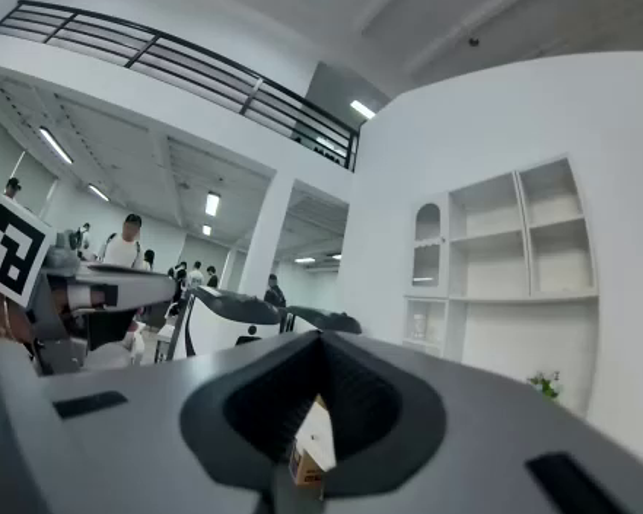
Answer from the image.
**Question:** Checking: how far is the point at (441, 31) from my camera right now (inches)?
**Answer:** 101.1 inches

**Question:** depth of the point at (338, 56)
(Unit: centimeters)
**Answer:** 296.5 centimeters

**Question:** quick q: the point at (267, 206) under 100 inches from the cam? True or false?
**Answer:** True

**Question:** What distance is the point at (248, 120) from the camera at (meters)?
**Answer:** 2.079 meters

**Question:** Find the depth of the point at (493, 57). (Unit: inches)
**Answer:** 99.9 inches

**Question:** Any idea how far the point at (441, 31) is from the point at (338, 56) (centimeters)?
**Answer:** 219.2 centimeters

